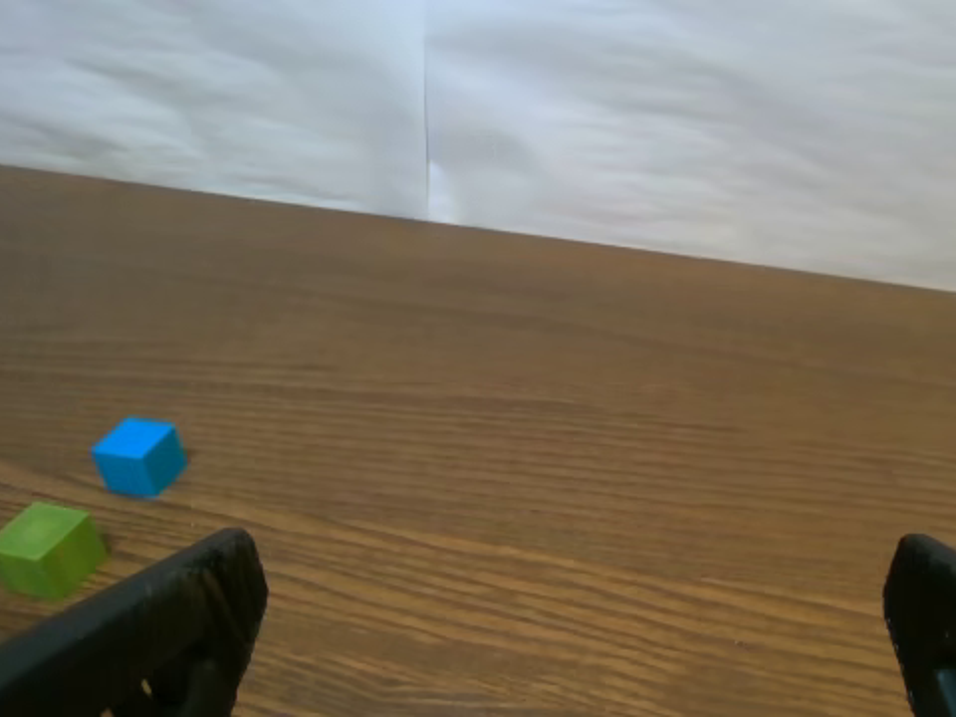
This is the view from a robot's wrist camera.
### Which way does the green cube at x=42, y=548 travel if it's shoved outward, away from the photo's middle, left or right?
Left.

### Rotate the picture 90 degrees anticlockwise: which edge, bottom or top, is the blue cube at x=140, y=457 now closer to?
Bottom.

